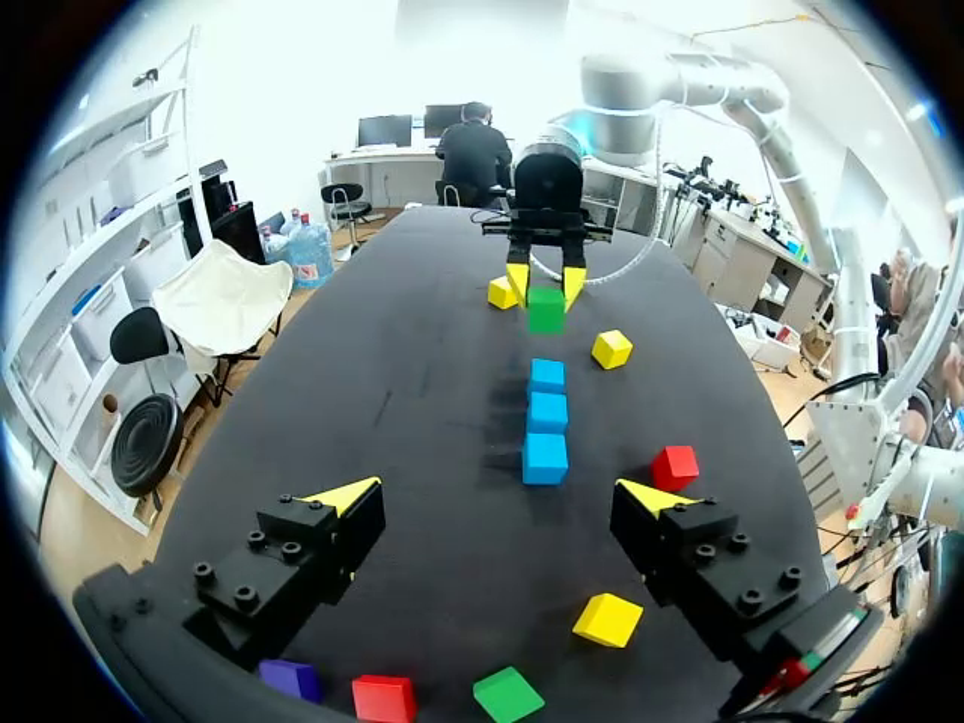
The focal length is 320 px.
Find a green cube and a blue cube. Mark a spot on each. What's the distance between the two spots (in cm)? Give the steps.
Green cube: pixel (547, 302), depth ≈ 24.8 cm
Blue cube: pixel (544, 452), depth ≈ 23.0 cm
Gap across the image ≈ 11.6 cm
Depth gap = 24.8 − 23.0 = 1.8 cm
Straight-line distance = √(gap across the image² + depth gap²) = √(11.6² + 1.8²) = 11.7 cm
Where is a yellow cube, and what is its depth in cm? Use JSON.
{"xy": [610, 350], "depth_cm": 32.8}
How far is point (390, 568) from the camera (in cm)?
18.0
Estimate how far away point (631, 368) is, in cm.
35.2
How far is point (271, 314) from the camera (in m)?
1.009
